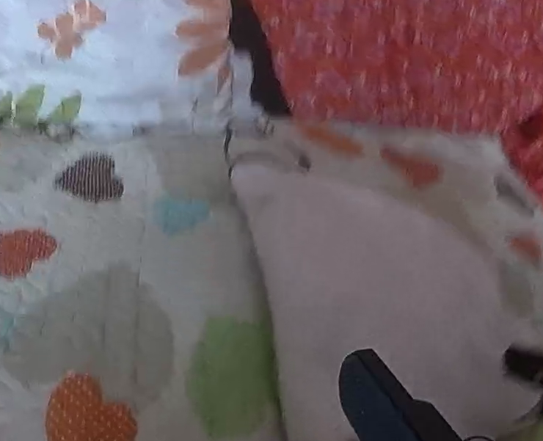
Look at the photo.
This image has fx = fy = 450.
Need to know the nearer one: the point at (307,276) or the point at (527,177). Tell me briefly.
The point at (307,276) is the nearer one.

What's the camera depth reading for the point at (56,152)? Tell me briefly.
The camera is 0.438 m from the point at (56,152).

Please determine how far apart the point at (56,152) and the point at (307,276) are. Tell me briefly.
Looks like 0.296 m.

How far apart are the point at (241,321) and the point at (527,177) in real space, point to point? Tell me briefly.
0.570 m

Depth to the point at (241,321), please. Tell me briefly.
That's 0.310 m.

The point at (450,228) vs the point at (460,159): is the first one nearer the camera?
Yes

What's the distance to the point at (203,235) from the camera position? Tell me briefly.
0.382 m, roughly.

